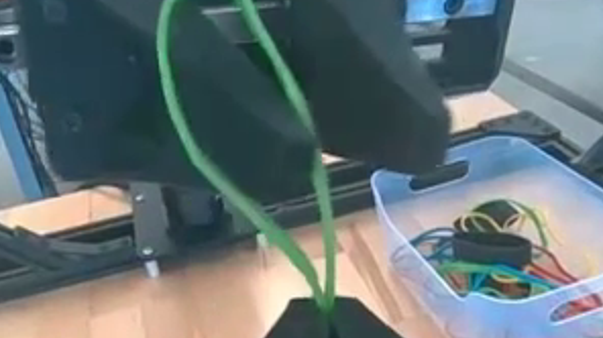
When the spot at pixel (88,294) and the spot at pixel (436,284) are compared by distance to the camera, the closer is the spot at pixel (436,284).
The estimated depth of the spot at pixel (9,41) from the camera is 15.3 cm.
Of the two, the spot at pixel (123,170) and the spot at pixel (267,157), the farther is the spot at pixel (123,170).
Seen from the camera, the spot at pixel (35,19) lies at a depth of 13.5 cm.
